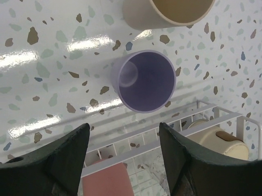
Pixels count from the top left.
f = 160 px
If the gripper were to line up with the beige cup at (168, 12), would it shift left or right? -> Right, as far as I can tell.
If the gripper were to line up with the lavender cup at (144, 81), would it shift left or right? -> Right, as far as I can tell.
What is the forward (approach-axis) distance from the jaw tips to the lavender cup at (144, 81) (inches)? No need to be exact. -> Something like 5 in.
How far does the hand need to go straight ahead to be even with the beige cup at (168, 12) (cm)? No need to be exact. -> I'd say 18 cm.
